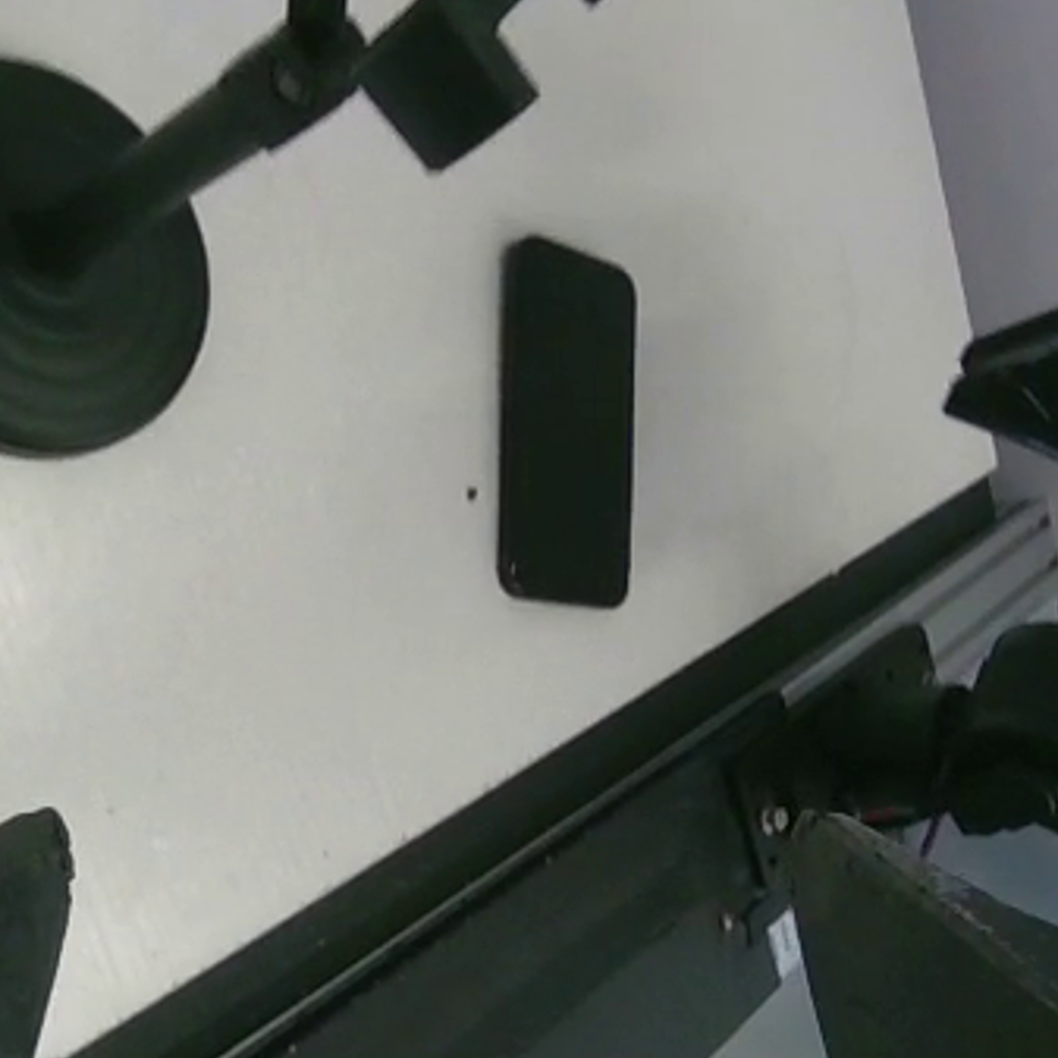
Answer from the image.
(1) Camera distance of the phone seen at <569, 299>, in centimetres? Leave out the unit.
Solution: 50
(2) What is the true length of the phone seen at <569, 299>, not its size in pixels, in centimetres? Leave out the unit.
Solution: 14
